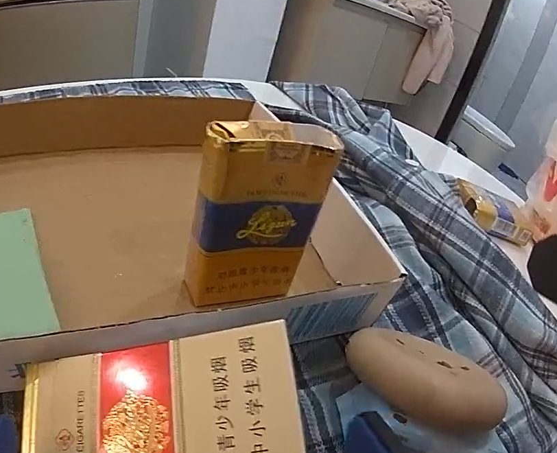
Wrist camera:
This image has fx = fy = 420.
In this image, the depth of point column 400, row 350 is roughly 16 cm.
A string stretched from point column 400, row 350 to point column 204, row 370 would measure 9 cm.
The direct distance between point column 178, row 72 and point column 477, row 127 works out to 166 cm.
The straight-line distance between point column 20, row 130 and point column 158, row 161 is 10 cm.
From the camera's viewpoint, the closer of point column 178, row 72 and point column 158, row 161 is point column 158, row 161.
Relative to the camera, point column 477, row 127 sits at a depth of 215 cm.
